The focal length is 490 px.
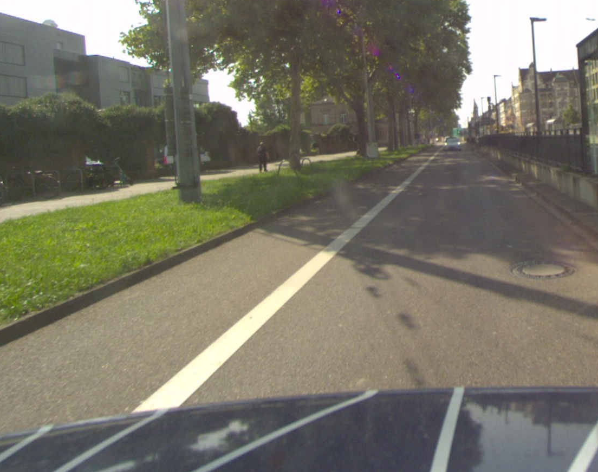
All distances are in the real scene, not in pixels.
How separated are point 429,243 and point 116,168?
1824 cm

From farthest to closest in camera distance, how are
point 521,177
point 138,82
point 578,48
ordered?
point 138,82 > point 521,177 > point 578,48

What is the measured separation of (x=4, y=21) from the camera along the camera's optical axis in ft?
236

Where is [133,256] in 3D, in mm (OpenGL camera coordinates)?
(-1996, -197, -7743)

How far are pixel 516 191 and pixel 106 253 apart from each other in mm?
9427

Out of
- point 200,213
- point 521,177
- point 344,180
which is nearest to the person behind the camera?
point 200,213

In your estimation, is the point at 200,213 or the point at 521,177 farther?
the point at 521,177

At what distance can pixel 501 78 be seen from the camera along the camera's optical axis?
1081 inches

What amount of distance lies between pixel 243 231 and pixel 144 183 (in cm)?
1718

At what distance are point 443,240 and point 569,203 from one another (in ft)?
11.7

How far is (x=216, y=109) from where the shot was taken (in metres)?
35.3

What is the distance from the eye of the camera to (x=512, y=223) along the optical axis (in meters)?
8.11

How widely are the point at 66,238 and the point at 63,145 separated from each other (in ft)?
47.7

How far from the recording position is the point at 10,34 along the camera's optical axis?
218 ft

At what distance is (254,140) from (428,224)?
33.5 meters

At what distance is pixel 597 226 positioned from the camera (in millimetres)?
6695

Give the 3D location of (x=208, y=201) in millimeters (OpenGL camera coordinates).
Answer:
(-2264, 1042, -15296)

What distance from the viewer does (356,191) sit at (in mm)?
15709

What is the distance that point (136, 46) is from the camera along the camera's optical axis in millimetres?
17225

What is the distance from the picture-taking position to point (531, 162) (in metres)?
14.8

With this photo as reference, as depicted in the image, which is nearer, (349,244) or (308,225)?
(349,244)

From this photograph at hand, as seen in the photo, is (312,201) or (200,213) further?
(312,201)

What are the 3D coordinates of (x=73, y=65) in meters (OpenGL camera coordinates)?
(-30.10, 24.79, -80.43)
